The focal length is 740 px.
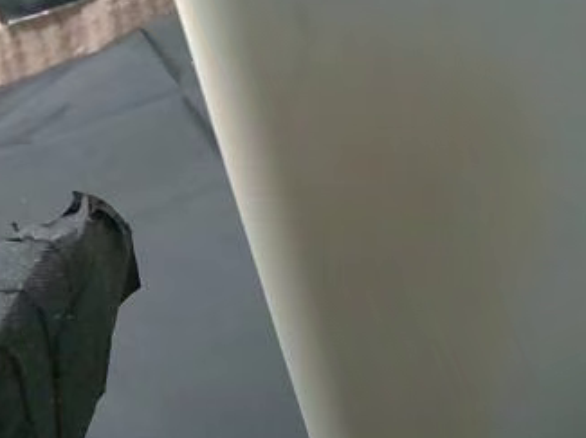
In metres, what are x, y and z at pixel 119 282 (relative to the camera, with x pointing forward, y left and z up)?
(0.100, 0.022, -0.008)

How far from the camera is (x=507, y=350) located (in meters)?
0.071

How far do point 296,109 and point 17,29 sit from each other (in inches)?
38.46

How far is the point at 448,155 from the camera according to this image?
6.2 cm

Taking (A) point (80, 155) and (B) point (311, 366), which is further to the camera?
(A) point (80, 155)

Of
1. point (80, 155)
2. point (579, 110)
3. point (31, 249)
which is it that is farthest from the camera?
point (80, 155)

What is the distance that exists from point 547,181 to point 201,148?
378 mm

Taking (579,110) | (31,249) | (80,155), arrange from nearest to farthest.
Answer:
(579,110)
(31,249)
(80,155)

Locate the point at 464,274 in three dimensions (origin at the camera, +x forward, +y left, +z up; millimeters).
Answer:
(67, -15, -5)

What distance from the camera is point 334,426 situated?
0.259 feet

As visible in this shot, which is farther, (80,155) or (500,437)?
(80,155)

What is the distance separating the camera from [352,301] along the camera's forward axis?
0.228 ft

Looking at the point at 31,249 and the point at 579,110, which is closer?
the point at 579,110

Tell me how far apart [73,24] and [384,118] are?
97.6cm

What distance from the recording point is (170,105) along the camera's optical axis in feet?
1.641

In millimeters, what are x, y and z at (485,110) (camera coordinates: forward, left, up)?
(60, -16, 9)

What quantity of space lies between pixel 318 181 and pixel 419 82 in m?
0.012

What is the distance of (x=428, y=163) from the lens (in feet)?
0.204

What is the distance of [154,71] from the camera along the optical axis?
0.573 meters

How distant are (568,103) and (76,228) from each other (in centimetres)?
5.9

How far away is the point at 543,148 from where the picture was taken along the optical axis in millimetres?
61

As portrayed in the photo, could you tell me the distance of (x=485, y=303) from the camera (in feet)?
0.224
